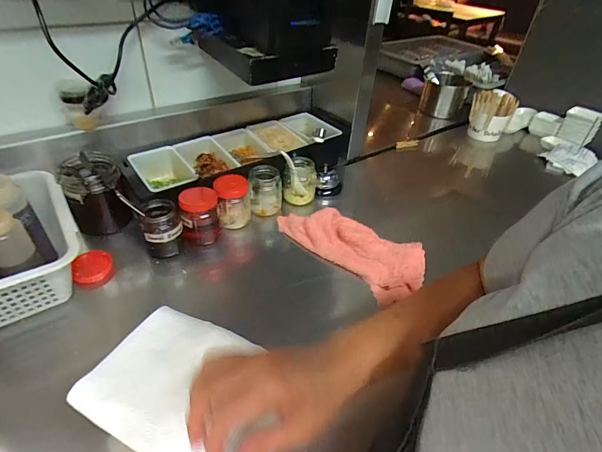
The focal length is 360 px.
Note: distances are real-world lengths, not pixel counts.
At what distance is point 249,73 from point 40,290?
0.45m

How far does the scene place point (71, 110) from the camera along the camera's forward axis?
61.7 centimetres

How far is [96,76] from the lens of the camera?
1.999ft

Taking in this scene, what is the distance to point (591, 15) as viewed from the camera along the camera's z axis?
3.579 ft

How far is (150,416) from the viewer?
328mm

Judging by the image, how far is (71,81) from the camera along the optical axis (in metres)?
0.57

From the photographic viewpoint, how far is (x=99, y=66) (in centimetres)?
59.8

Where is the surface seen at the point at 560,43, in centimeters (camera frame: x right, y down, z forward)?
(81.3, -57.2, 111.7)

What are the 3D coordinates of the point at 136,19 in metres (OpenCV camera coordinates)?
(-0.286, -0.360, 0.620)

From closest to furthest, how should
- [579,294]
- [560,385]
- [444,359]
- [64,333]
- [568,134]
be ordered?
1. [560,385]
2. [579,294]
3. [444,359]
4. [64,333]
5. [568,134]

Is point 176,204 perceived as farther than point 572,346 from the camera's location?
Yes

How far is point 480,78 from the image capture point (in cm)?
112.4

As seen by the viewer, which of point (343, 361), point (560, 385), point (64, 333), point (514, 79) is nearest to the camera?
point (560, 385)

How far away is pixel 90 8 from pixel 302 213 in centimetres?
51.9

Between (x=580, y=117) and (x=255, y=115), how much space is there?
91.6 cm

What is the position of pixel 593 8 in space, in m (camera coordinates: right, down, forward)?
(0.885, -0.658, 1.079)

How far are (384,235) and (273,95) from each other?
0.58m

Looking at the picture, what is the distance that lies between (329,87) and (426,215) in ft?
1.84

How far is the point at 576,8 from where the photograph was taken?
1063mm

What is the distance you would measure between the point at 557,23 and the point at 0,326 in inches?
59.78

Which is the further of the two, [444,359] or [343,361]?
[343,361]

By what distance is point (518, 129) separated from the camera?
3.585 ft
